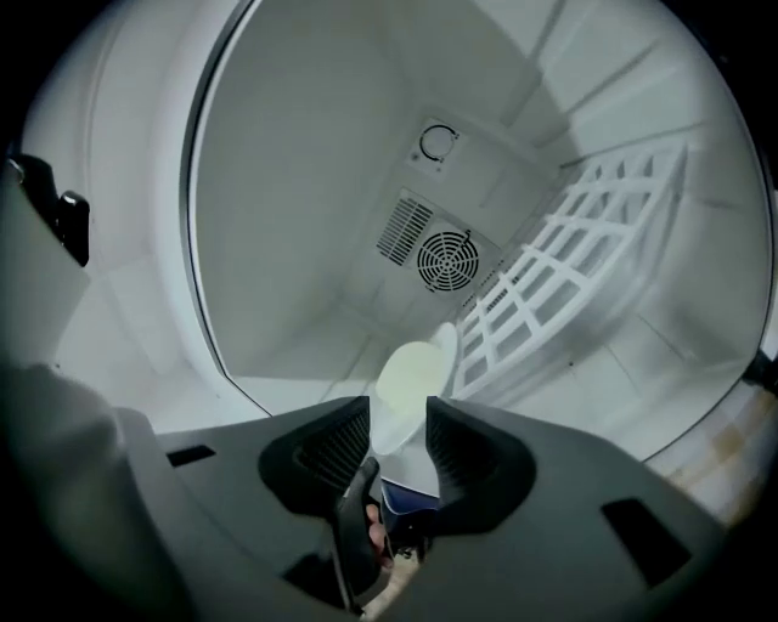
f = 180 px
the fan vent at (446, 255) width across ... 3.1 in
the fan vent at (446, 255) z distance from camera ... 8.6 in
